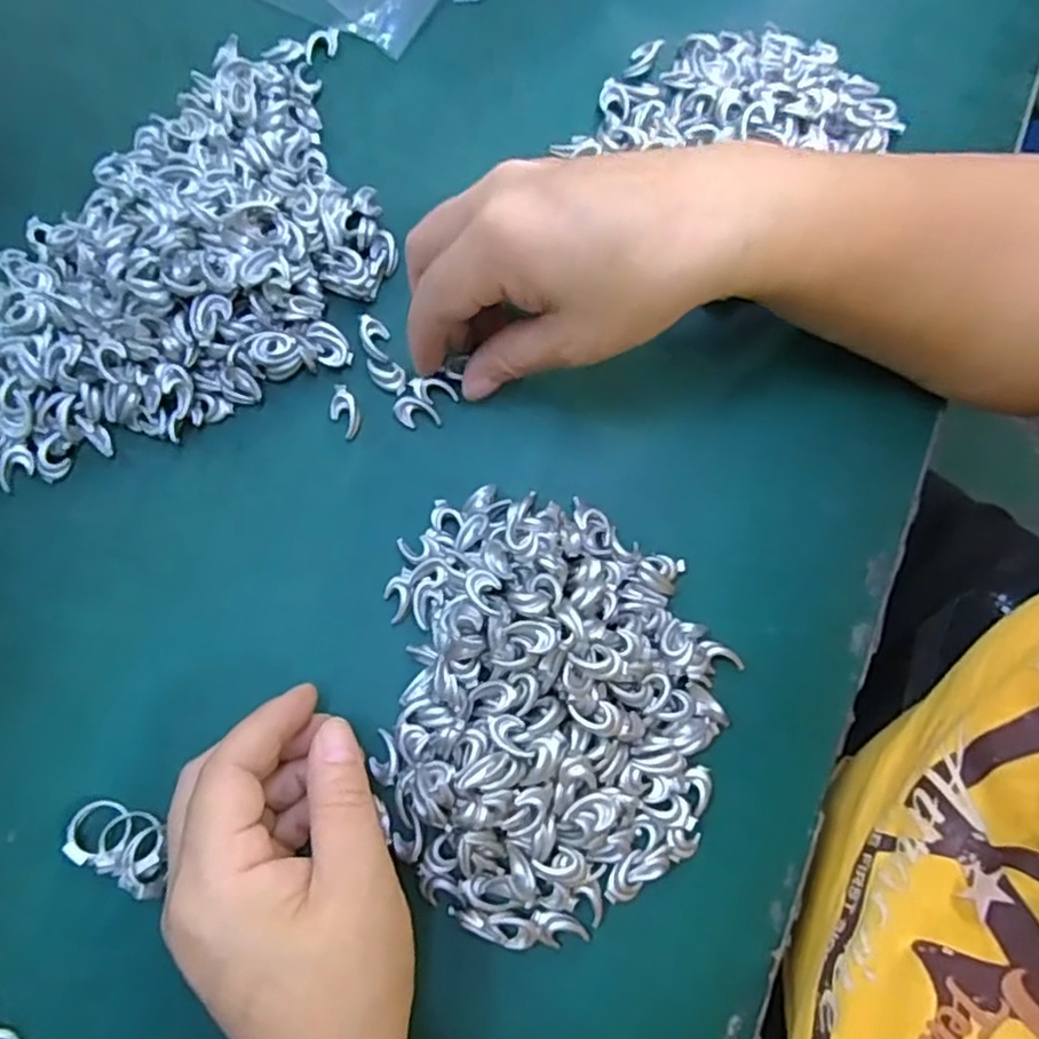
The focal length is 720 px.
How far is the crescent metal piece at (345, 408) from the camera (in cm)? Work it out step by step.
Endpoints: (335, 385), (355, 437)
Real size ≈ 2.3 cm
Size in the image = √((355 - 335)² + (437 - 385)²) = 56 px
Depth = focal length · real size / size in the image = 720 · 2.3 / 56 = 29.6 cm
